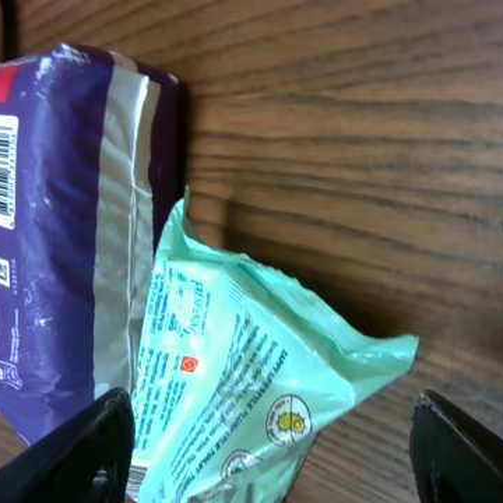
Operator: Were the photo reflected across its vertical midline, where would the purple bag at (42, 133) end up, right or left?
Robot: right
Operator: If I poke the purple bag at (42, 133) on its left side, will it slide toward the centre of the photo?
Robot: yes
